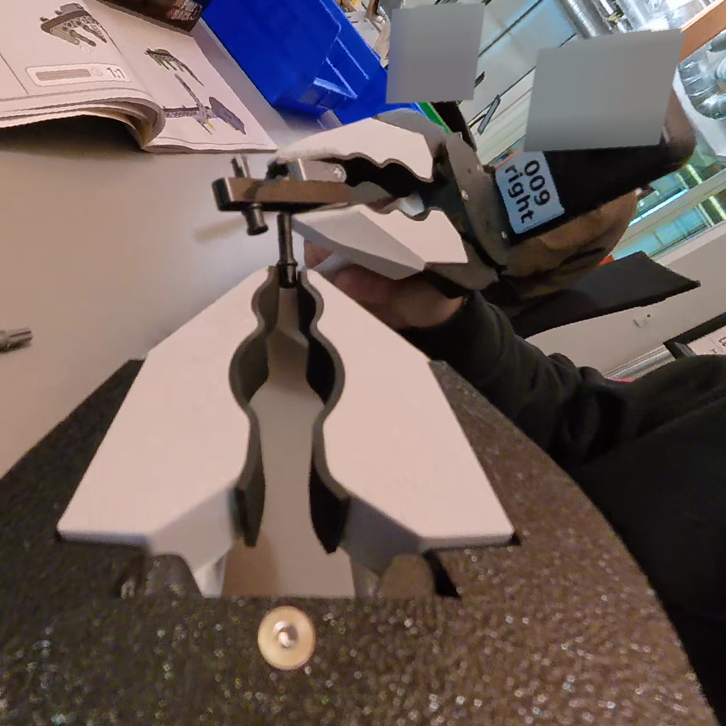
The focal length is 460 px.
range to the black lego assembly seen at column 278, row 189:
0.138 meters
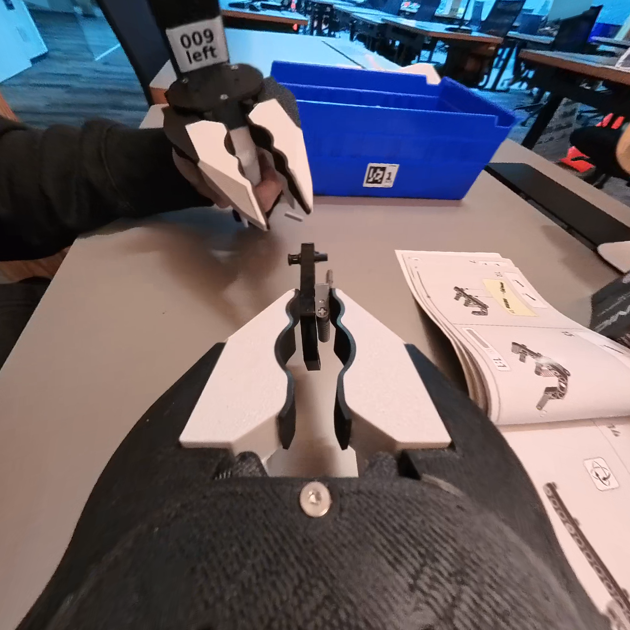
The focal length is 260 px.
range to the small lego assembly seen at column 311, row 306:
0.138 meters
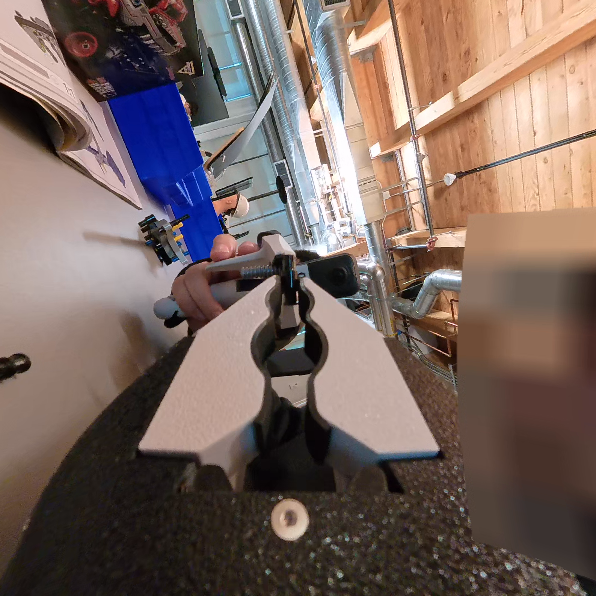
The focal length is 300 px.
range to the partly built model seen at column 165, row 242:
0.388 meters
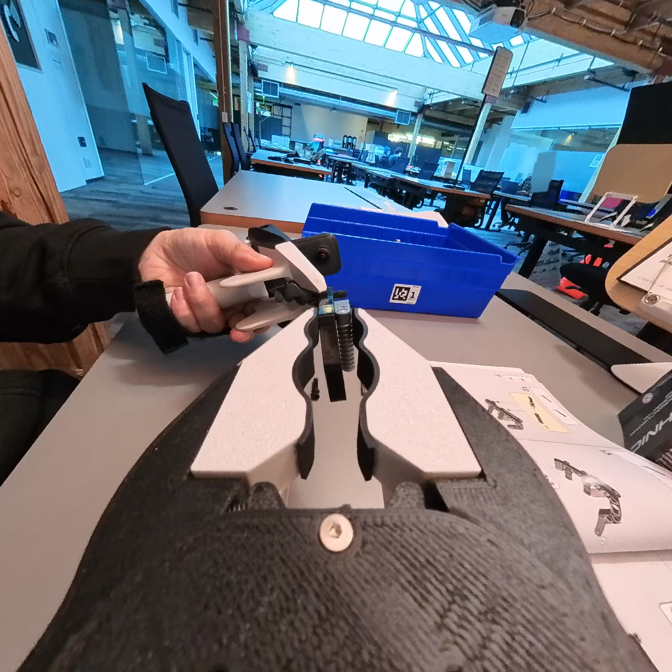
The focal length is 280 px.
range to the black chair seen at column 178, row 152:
0.989 meters
